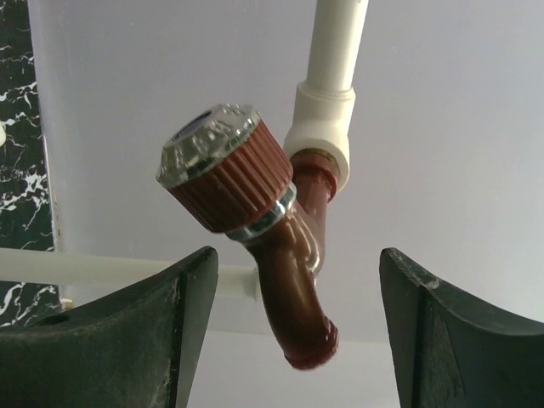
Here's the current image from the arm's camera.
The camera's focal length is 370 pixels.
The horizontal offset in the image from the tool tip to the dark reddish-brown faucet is 0.01 metres left.
